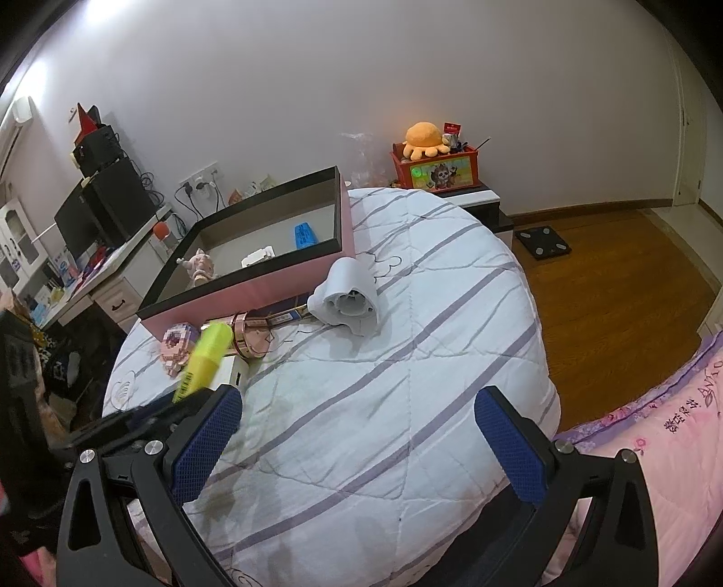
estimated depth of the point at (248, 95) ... 857 mm
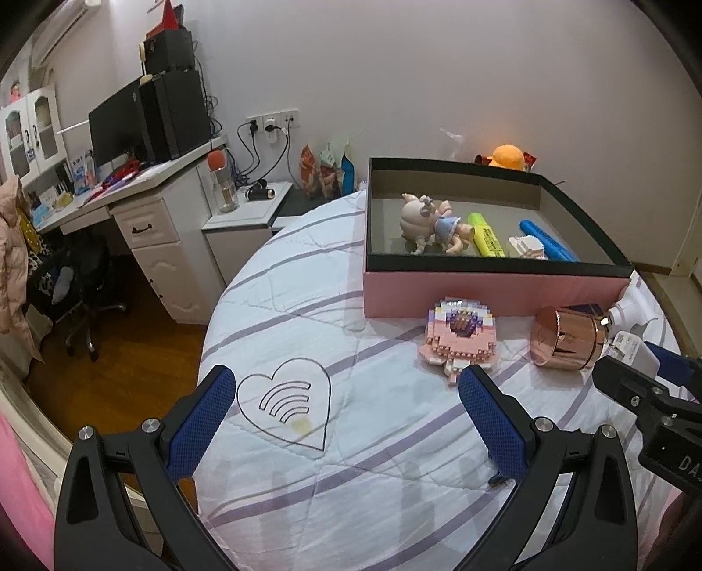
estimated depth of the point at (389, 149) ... 1063 mm
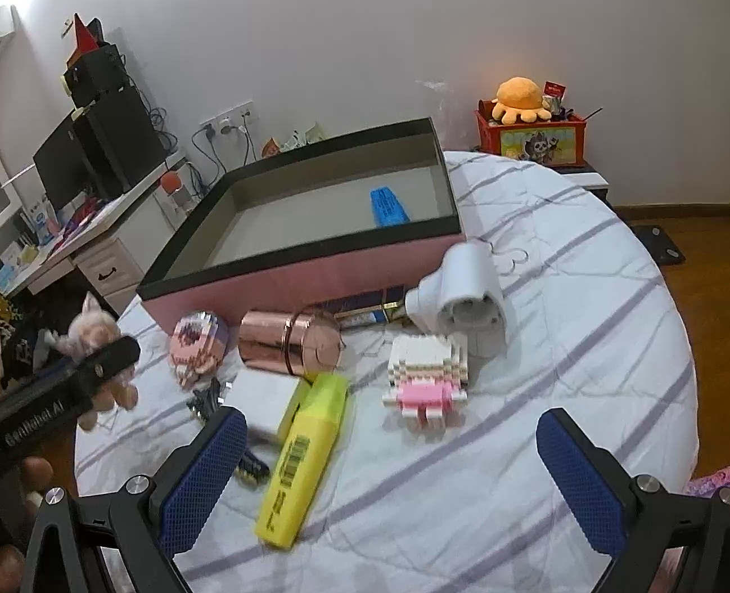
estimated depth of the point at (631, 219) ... 1217 mm
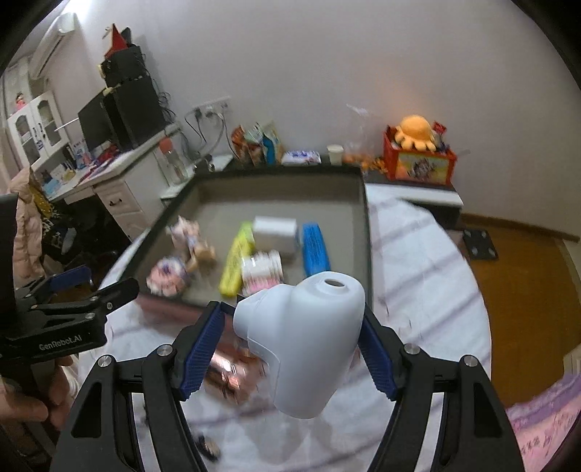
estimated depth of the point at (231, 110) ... 1006 mm
